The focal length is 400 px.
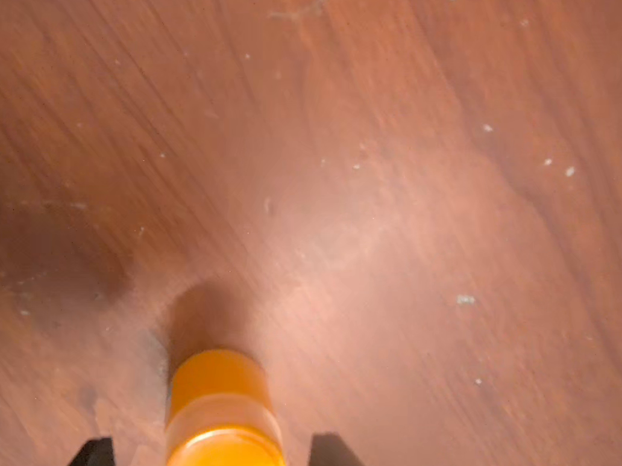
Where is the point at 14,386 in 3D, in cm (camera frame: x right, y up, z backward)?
(-9.9, -4.9, -11.9)

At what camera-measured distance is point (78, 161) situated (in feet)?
0.341

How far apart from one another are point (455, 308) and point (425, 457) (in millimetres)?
59

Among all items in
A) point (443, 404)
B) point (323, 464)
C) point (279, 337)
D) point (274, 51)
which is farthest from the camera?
point (443, 404)

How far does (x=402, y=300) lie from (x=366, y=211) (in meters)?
0.032

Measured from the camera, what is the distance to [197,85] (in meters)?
0.107

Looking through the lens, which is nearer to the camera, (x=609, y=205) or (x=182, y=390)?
(x=182, y=390)

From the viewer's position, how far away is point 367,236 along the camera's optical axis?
0.134 meters

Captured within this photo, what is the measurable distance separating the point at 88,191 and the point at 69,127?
0.058ft

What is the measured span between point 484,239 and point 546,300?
3.3 cm

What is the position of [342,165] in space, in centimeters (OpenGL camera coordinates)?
(0.8, 1.9, -12.5)

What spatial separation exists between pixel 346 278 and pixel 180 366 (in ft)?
0.199

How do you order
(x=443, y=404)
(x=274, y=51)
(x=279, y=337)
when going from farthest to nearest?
(x=443, y=404)
(x=279, y=337)
(x=274, y=51)

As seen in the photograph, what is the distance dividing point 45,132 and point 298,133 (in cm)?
7.2

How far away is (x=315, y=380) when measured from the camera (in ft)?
0.480

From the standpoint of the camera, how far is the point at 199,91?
108mm

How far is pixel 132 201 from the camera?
0.365 ft

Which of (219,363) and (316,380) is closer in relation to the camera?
(219,363)

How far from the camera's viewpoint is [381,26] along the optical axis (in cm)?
11.6

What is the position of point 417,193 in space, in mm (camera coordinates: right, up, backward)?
(30, 11, -134)

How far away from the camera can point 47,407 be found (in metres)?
0.124

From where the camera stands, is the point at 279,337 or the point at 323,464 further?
the point at 279,337

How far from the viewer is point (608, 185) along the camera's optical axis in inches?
5.89
